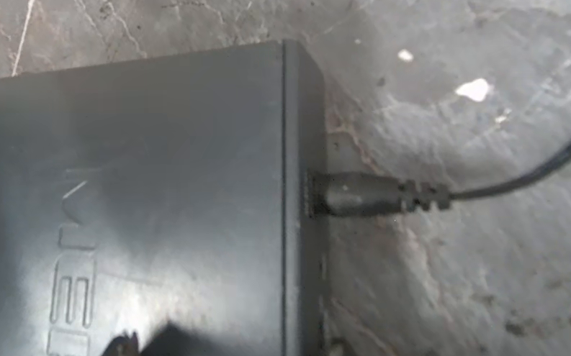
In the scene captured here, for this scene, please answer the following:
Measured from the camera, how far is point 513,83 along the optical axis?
109 millimetres

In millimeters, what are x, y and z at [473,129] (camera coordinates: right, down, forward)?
(40, -11, 111)

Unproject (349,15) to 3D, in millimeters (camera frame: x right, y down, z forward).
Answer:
(16, -39, 121)

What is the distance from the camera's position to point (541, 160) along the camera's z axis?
0.106 meters

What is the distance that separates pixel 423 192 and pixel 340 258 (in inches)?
0.91

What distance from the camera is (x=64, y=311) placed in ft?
0.335

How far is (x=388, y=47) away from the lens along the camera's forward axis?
117 millimetres

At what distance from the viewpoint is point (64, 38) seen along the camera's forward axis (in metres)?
0.149

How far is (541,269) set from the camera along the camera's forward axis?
105 mm

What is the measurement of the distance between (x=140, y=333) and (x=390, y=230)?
5.6 centimetres

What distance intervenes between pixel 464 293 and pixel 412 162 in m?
0.027

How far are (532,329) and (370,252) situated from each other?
1.26 inches

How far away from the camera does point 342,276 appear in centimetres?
11.6

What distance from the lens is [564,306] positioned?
10.4 cm
